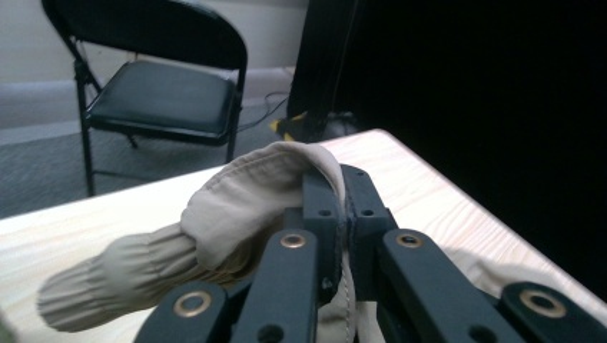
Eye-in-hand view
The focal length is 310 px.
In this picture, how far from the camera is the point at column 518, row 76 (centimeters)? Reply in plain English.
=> The z-distance from the camera to the point at column 518, row 76 is 96.9 cm.
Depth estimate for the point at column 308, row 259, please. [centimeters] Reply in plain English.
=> The range from the camera to the point at column 308, row 259 is 6.4 cm.
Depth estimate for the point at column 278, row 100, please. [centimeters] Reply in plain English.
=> The distance from the camera to the point at column 278, row 100 is 203.6 cm.
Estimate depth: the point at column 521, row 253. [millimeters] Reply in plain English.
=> From the viewpoint of this photo, the point at column 521, row 253 is 478 mm away.
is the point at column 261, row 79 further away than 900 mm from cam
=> Yes.
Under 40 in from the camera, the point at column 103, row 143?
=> No.
